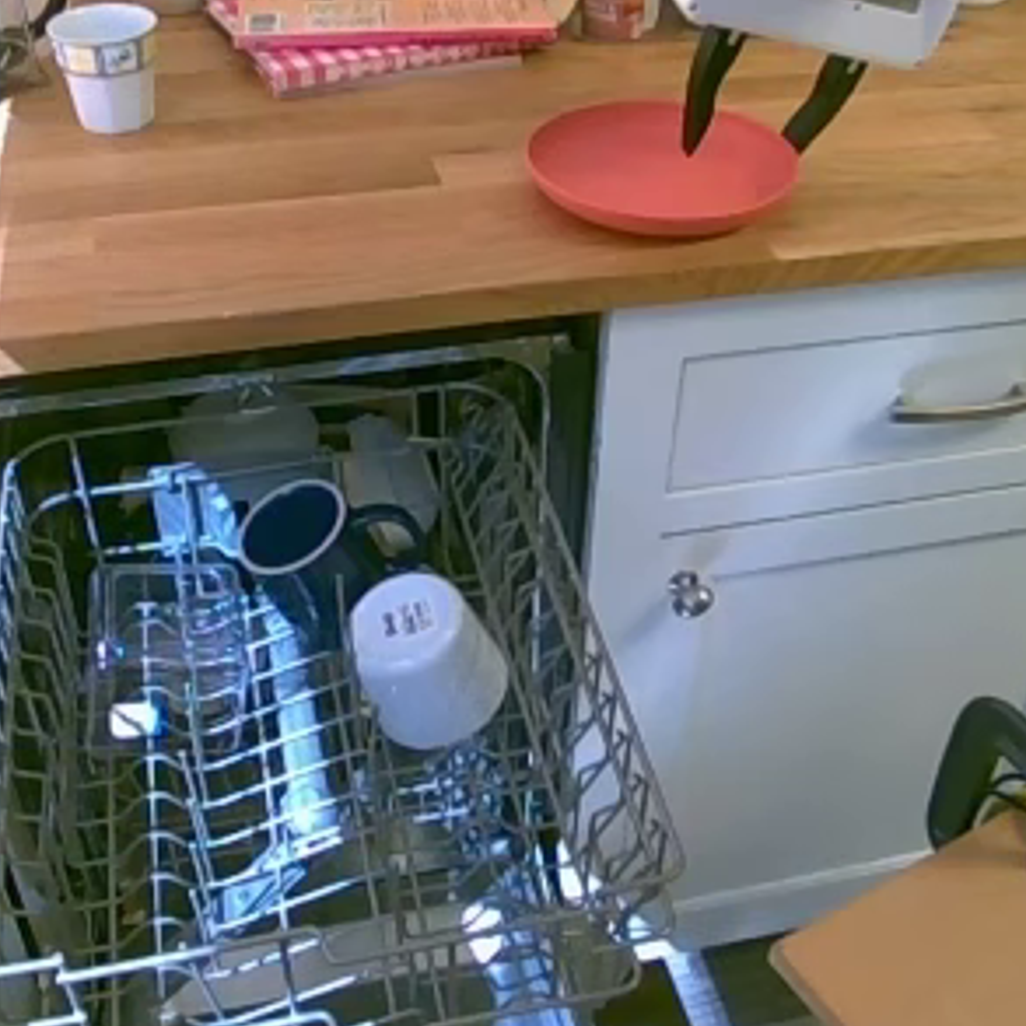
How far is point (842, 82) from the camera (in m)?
0.97
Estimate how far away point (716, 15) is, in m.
0.90
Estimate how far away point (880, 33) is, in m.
0.94
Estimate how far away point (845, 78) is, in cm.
96.8
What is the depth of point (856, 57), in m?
0.96
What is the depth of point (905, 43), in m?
0.95
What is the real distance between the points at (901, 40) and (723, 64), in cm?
12.6
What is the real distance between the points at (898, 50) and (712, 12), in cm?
14.8
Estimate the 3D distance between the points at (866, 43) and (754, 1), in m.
0.10
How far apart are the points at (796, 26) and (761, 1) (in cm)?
3.5
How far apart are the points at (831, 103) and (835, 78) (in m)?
0.02
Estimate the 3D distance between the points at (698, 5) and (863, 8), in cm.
11.9
